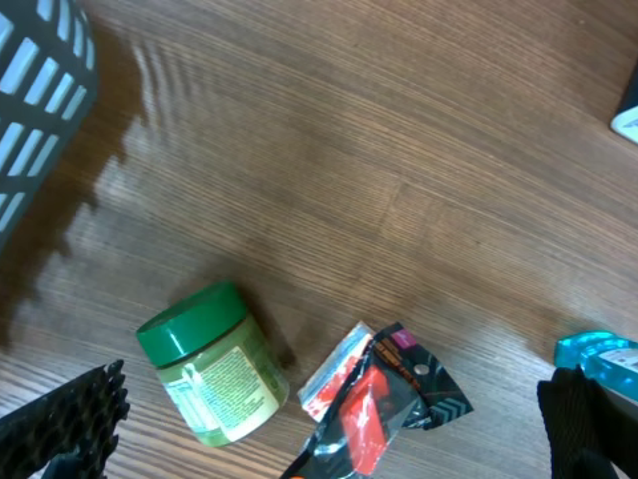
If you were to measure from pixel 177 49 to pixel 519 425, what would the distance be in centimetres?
39.0

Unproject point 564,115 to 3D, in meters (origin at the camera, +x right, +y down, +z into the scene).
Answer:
(0.197, -0.100, 0.339)

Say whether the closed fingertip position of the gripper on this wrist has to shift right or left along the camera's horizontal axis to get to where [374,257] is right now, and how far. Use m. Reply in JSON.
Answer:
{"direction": "right", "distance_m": 0.040}

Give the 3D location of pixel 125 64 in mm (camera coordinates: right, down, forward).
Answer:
(-128, -116, 289)

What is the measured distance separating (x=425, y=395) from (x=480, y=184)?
0.538 feet

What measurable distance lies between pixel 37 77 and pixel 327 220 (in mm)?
189

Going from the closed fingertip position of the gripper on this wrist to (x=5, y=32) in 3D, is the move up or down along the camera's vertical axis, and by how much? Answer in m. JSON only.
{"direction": "up", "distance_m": 0.108}

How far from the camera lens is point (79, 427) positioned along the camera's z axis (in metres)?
0.084

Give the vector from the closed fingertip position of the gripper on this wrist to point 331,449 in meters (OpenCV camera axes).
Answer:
(0.006, 0.100, 0.179)

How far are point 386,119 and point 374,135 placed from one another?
0.015 meters

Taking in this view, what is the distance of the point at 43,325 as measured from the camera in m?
0.292

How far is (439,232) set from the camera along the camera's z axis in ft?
1.081

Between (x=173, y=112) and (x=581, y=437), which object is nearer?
(x=581, y=437)

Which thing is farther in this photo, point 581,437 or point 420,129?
point 420,129

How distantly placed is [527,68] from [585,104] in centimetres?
5.9

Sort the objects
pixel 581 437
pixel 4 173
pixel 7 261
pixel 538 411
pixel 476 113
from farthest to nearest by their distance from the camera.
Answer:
pixel 538 411, pixel 476 113, pixel 7 261, pixel 4 173, pixel 581 437

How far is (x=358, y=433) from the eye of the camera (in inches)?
10.72

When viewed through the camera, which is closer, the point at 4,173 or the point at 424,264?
the point at 4,173

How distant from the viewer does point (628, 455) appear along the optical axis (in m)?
0.068

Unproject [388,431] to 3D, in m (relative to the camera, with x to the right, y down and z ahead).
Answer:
(0.045, 0.122, 0.272)

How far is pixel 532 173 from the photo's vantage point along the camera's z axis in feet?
1.109

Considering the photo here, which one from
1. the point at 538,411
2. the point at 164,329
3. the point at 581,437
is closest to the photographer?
the point at 581,437

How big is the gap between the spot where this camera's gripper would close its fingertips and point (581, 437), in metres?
0.051

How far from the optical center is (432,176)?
12.83 inches

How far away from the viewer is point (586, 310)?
354mm

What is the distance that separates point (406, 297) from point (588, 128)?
20.4cm

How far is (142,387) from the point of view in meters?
0.305
